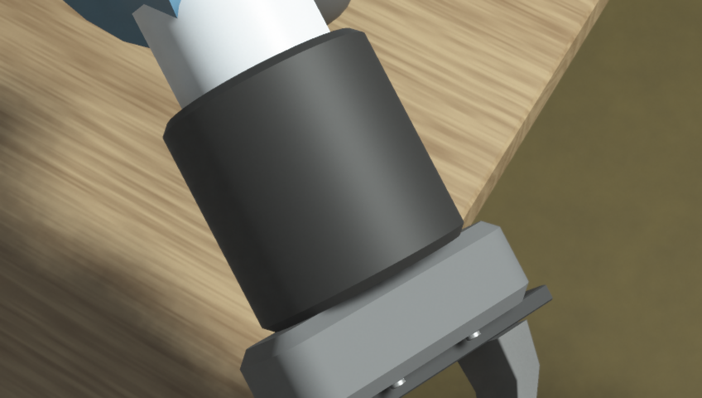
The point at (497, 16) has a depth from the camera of 632 mm.
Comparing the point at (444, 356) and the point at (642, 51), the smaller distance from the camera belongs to the point at (444, 356).
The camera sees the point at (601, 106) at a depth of 1451 mm.
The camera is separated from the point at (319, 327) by 401 mm.
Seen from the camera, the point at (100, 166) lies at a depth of 595 mm.
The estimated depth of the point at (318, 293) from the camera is 401 mm.
